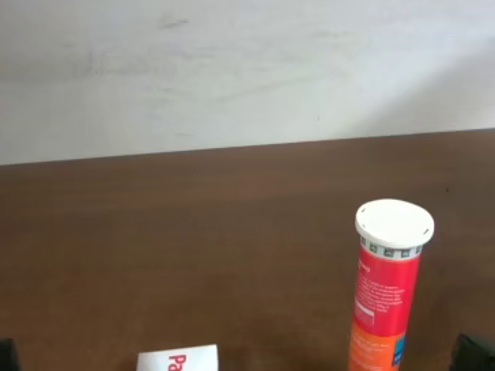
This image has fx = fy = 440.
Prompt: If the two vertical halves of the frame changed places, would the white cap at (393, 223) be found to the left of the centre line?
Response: yes

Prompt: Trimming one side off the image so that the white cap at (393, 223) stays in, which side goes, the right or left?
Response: left

